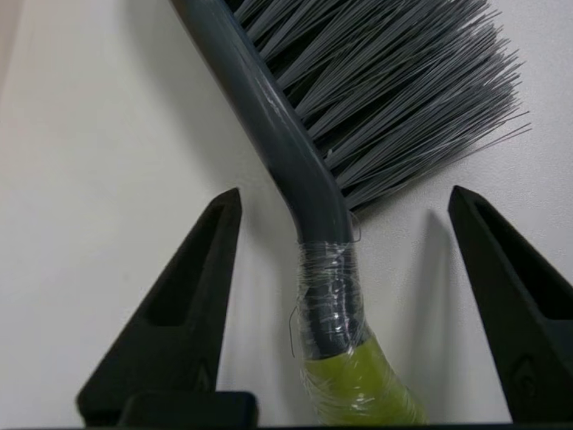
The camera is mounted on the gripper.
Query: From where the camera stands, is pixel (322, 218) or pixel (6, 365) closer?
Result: Pixel (322, 218).
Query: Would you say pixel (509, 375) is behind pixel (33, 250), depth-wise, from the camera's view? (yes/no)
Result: No
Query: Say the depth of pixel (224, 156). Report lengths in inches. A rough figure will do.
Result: It's about 5 inches away.
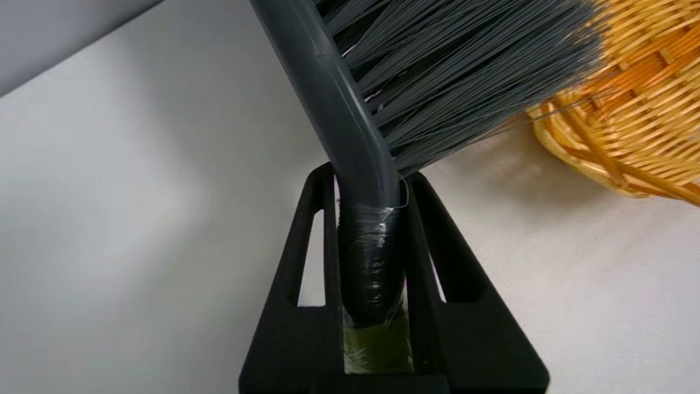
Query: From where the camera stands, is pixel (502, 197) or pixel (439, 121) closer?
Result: Pixel (439, 121).
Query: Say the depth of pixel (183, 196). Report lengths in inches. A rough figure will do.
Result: It's about 6 inches away.
